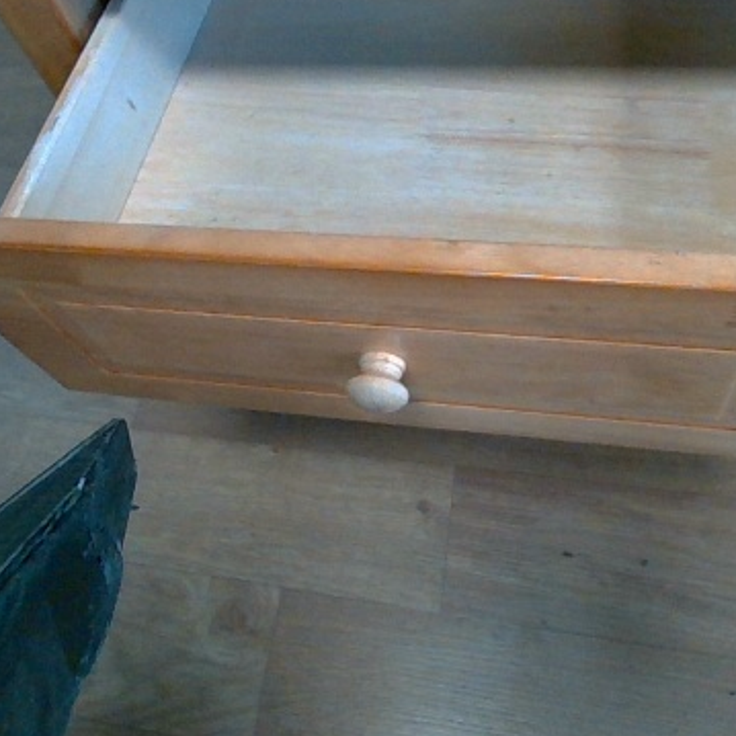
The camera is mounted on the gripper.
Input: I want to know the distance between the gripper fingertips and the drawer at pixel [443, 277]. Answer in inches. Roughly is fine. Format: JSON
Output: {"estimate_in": 7}
